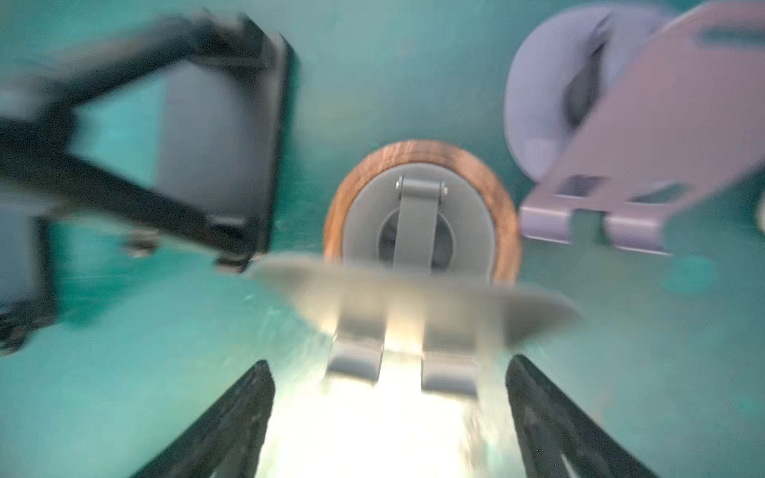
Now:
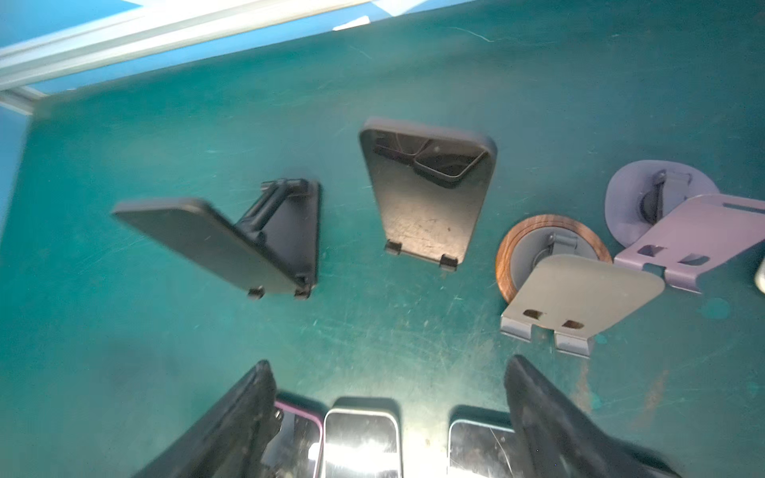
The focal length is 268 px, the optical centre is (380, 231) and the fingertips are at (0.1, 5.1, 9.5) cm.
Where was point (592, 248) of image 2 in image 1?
[478, 194]
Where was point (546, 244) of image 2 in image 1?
[395, 199]
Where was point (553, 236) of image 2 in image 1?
[399, 183]
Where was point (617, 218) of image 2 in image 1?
[526, 130]
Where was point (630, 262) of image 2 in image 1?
[548, 212]
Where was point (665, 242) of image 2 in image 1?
[606, 165]
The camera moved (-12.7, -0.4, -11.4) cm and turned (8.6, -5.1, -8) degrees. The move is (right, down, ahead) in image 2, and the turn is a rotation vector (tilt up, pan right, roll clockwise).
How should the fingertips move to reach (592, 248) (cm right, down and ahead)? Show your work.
Match in image 1: (478, 194)
Lens distortion: small
With the camera's turn undone = (478, 194) rotated by (-8.6, 5.1, 8) degrees = (507, 250)
Parallax in x = 507 − 592 = -85 px
Pixels from centre = 507 − 380 = 127 px
Depth = (focal length × move right − pixels from centre × move ahead) ÷ parallax = (268 × (-12.7) − 127 × (-11.4)) ÷ (-85) = (-3403.6 − (-1447.8)) ÷ (-85) = -1955.8 ÷ (-85) = 23.0 cm
Right of the camera = (x − centre x) × depth ÷ focal length = (592 − 380) × 23.0 ÷ 268 = 18.2 cm
Down from the camera = (y − centre y) × depth ÷ focal length = (248 − 231) × 23.0 ÷ 268 = 1.5 cm
From the fingertips = (right, down, depth) − fingertips = (18.2, 1.5, 23.0) − (0.1, 5.1, 9.5) = (18.1, -3.6, 13.5) cm
Between the fingers? no
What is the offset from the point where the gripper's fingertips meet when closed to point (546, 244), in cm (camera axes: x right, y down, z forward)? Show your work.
Match in image 1: (395, 199)
Lens distortion: small
With the camera's turn undone = (395, 199) rotated by (-8.6, 5.1, 8) degrees = (420, 243)
Parallax in x = 420 − 546 = -126 px
Pixels from centre = 420 − 380 = 40 px
Depth = (focal length × move right − pixels from centre × move ahead) ÷ parallax = (268 × (-12.7) − 40 × (-11.4)) ÷ (-126) = (-3403.6 − (-456)) ÷ (-126) = -2947.6 ÷ (-126) = 23.4 cm
Right of the camera = (x − centre x) × depth ÷ focal length = (546 − 380) × 23.4 ÷ 268 = 14.5 cm
Down from the camera = (y − centre y) × depth ÷ focal length = (244 − 231) × 23.4 ÷ 268 = 1.1 cm
From the fingertips = (right, down, depth) − fingertips = (14.5, 1.1, 23.4) − (0.1, 5.1, 9.5) = (14.4, -4.0, 13.9) cm
Between the fingers? no
